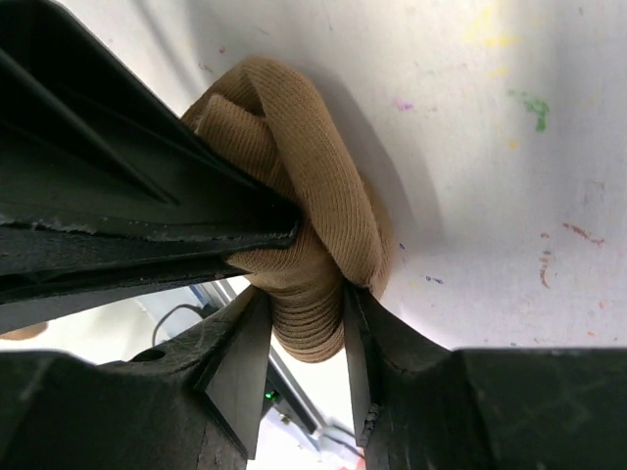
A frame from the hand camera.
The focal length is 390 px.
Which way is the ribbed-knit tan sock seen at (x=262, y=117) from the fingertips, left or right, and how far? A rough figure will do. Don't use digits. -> Left one centimetre.
